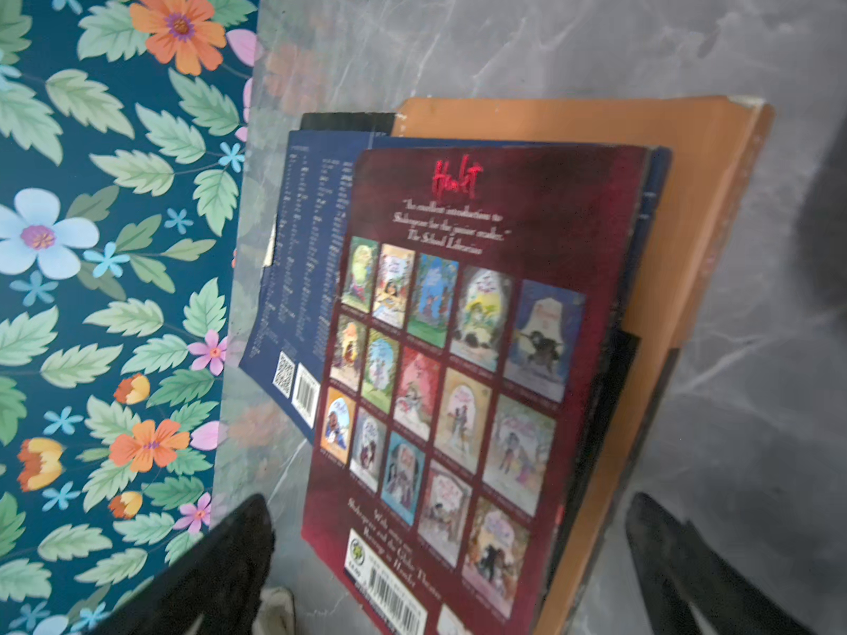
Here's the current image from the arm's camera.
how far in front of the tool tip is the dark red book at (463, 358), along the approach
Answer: 4.6 cm.
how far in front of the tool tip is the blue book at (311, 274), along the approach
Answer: 16.3 cm.
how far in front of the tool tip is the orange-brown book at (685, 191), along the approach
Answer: 4.1 cm.
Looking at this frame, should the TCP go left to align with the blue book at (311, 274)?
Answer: Yes.
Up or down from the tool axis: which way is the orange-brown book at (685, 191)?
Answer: Up.
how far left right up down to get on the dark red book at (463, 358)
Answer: 0.8 cm right / 1.5 cm up.
